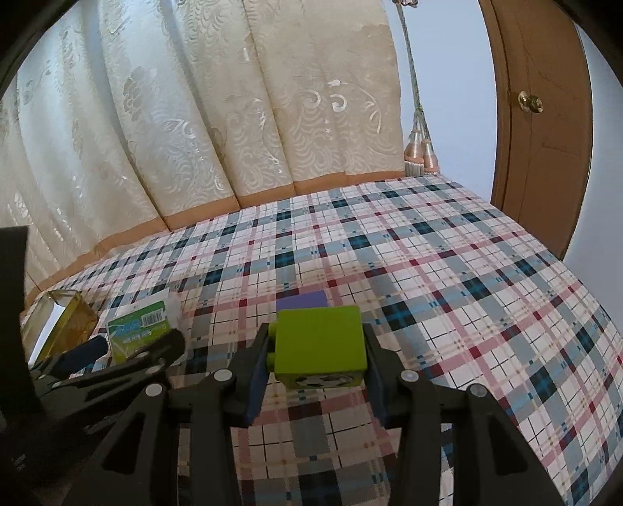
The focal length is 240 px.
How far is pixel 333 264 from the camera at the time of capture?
0.786 ft

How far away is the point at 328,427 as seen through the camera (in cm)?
12.1

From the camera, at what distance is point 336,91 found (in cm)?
27.8

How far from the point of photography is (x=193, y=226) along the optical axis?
14.84 inches

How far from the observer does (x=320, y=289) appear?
0.707ft

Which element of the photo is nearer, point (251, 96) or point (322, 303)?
point (322, 303)

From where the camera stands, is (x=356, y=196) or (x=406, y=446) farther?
(x=356, y=196)

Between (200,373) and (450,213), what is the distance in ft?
1.12

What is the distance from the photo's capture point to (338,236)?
0.914 feet

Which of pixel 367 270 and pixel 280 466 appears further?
pixel 367 270

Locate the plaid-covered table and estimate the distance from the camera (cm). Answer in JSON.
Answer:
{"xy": [448, 280], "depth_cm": 19.6}

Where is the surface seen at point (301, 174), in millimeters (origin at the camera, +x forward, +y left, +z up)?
(368, 20, 151)

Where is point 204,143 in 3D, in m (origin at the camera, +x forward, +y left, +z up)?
(0.302, 0.167, 0.191)

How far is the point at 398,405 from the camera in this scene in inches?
2.52

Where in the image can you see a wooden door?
[541,116]

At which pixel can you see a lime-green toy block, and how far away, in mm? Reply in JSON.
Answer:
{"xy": [319, 344], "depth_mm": 96}

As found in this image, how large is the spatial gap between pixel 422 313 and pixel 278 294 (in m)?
0.13

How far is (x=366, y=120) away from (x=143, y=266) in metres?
0.42

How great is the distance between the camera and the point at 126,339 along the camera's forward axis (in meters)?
0.15

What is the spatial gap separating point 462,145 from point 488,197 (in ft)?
0.63
